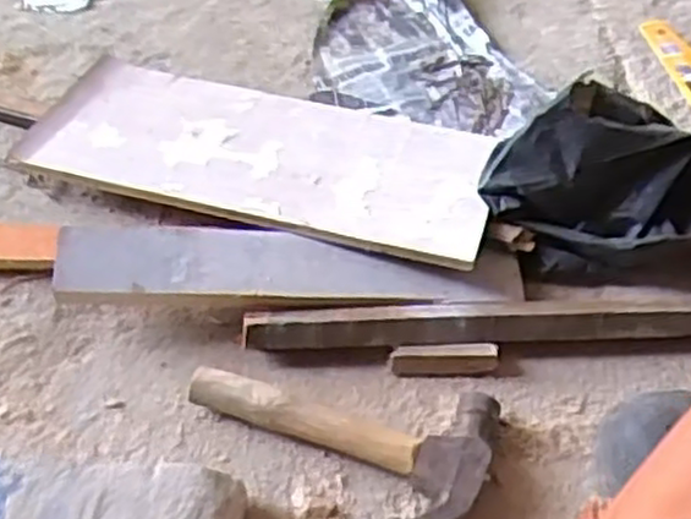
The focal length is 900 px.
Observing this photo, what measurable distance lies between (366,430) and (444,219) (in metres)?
0.19

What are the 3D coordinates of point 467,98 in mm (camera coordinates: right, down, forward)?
(118, -155, 865)

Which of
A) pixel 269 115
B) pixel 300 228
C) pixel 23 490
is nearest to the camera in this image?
pixel 23 490

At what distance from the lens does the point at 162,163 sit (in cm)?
75.4

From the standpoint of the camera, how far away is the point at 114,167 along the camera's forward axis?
748 millimetres

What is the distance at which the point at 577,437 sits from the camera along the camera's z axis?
2.120 ft

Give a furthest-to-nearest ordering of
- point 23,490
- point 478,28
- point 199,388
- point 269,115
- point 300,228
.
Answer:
point 478,28 → point 269,115 → point 300,228 → point 199,388 → point 23,490

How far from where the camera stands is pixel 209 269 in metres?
0.67

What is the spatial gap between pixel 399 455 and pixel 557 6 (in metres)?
0.56

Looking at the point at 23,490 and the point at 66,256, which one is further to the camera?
the point at 66,256

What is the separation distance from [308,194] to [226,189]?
67 mm

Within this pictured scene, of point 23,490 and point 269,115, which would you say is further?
point 269,115

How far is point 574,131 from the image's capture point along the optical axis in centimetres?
69.2

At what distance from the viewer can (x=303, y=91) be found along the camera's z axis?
86.1cm

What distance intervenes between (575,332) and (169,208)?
341mm

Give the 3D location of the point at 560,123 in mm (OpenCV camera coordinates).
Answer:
(165, -105, 691)

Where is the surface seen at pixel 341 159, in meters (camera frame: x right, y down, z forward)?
(-0.003, -0.085, 0.764)

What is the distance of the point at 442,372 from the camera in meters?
0.67

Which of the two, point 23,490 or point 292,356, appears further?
point 292,356

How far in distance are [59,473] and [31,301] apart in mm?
201

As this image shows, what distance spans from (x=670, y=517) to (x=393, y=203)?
444mm

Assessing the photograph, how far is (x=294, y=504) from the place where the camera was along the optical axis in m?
0.61

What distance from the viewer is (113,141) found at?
2.552 feet
